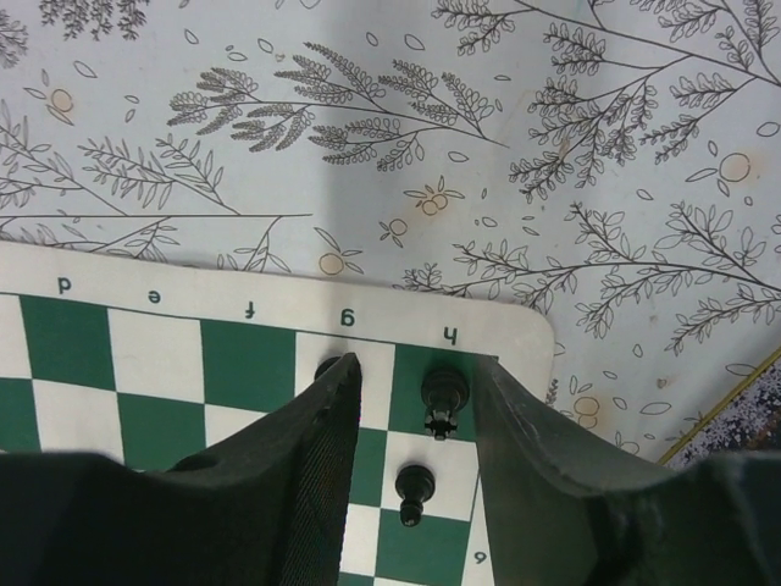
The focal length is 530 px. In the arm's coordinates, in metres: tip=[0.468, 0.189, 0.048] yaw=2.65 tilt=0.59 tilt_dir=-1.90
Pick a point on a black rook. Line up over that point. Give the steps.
Black rook: pixel (444, 396)
Where the gripper would land: (430, 317)
Offset right in the picture ≈ 0.006 m
Offset up in the picture ≈ -0.024 m
Picture right, in the arm's axes = (cos(yaw), sin(yaw)) = (cos(2.65), sin(2.65)) = (-0.882, 0.472)
Picture up, in the arm's axes = (-sin(yaw), cos(yaw)) = (-0.472, -0.882)
Move = offset right × picture right + offset up × picture up = 0.006 × (-0.882, 0.472) + (-0.024) × (-0.472, -0.882) = (0.006, 0.024) m
Goal = tip + move = (0.468, 0.189) + (0.006, 0.024) = (0.474, 0.213) m
Length of the move = √(0.006² + 0.024²) = 0.025 m
Lined up before moving (within 0.02 m)? 0.025 ≥ 0.02, so no
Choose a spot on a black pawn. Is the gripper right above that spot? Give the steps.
Black pawn: pixel (415, 490)
Where the gripper would land: (430, 317)
Offset right in the picture ≈ -0.005 m
Offset up in the picture ≈ -0.067 m
Picture right, in the arm's axes = (cos(yaw), sin(yaw)) = (cos(2.65), sin(2.65)) = (-0.882, 0.472)
Picture up, in the arm's axes = (-sin(yaw), cos(yaw)) = (-0.472, -0.882)
Move = offset right × picture right + offset up × picture up = -0.005 × (-0.882, 0.472) + (-0.067) × (-0.472, -0.882) = (0.036, 0.057) m
Goal = tip + move = (0.468, 0.189) + (0.036, 0.057) = (0.504, 0.246) m
Length of the move = √(0.036² + 0.057²) = 0.067 m
Lined up (within 0.02 m)? 0.067 ≥ 0.02, so no
